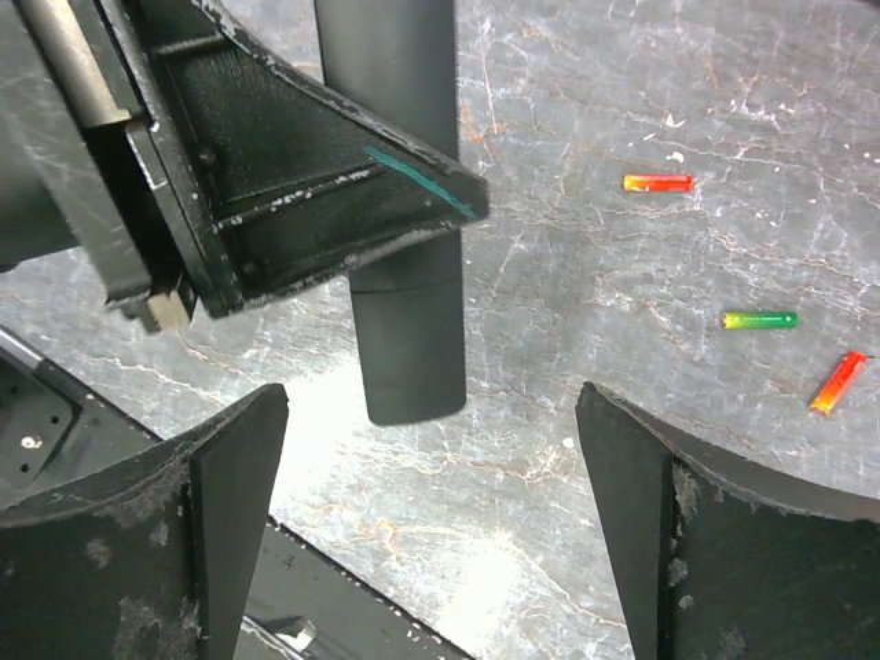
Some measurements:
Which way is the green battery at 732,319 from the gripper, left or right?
I'd say right.
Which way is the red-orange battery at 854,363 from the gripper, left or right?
I'd say right.
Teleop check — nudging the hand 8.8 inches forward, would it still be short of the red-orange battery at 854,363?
No.
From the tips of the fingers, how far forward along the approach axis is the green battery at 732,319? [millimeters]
Still 135 millimeters.
